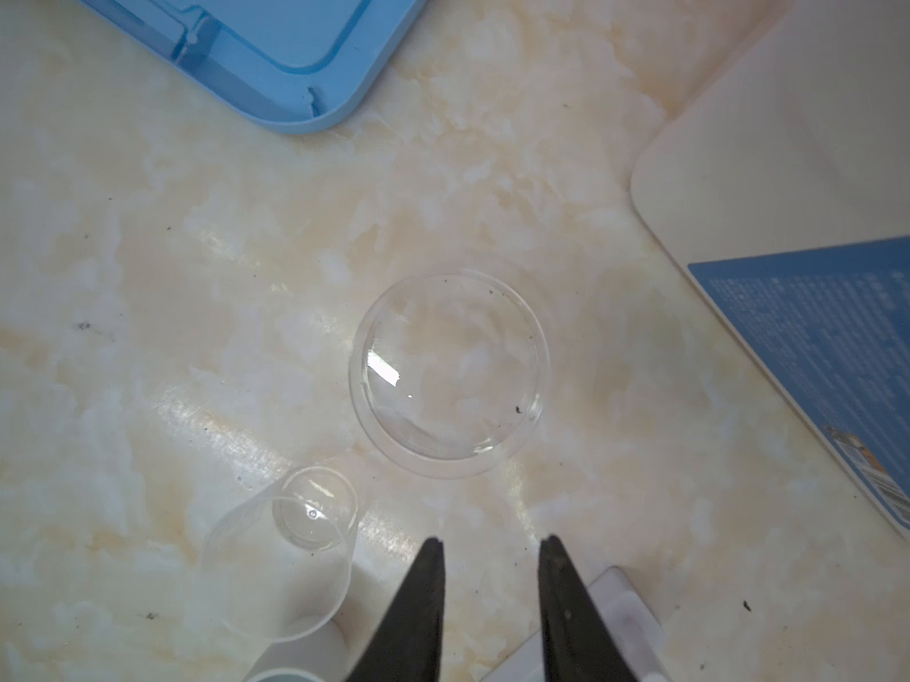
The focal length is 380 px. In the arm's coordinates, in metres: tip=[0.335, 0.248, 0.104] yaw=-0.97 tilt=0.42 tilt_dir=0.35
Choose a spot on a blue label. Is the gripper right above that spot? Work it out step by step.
Blue label: pixel (868, 365)
Where the gripper would land: (463, 436)
Offset right in the picture: about 0.132 m
Offset up in the picture: about 0.040 m
Picture right, in the arm's axes = (cos(yaw), sin(yaw)) = (cos(-0.97), sin(-0.97)) = (0.565, -0.825)
Picture up, in the arm's axes = (-sin(yaw), cos(yaw)) = (0.825, 0.565)
Move = offset right * picture right + offset up * picture up = 0.132 * (0.565, -0.825) + 0.040 * (0.825, 0.565) = (0.108, -0.086) m
New position = tip + move = (0.335, 0.248) + (0.108, -0.086) = (0.443, 0.162) m
Length of the move = sqrt(0.108^2 + (-0.086)^2) = 0.138 m
Lined up (within 0.02 m)? 0.138 >= 0.02, so no
